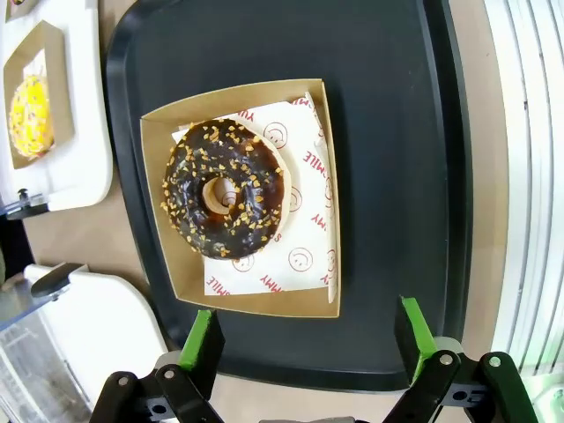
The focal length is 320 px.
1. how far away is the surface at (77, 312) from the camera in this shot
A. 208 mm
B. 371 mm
B. 371 mm
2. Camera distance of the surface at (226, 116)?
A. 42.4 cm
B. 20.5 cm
B. 20.5 cm
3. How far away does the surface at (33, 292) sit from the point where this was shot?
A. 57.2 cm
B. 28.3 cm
B. 28.3 cm
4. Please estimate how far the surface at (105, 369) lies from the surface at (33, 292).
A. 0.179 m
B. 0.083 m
A. 0.179 m
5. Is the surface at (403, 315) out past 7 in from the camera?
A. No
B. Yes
A. No
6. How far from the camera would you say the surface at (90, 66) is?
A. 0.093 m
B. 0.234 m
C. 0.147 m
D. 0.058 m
B. 0.234 m
